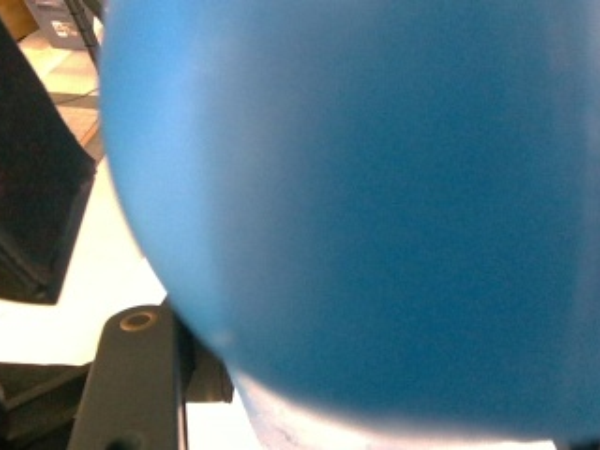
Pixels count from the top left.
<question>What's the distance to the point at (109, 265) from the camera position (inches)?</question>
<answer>Around 46.8 inches.</answer>
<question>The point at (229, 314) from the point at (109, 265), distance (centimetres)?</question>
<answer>Close to 125.0 centimetres.</answer>
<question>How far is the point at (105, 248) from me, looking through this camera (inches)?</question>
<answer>Depth: 48.6 inches.</answer>
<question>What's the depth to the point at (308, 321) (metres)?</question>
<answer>Close to 0.062 metres.</answer>
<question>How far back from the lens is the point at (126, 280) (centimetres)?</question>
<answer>115.1 centimetres from the camera.</answer>
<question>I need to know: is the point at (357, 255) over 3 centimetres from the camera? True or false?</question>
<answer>True</answer>
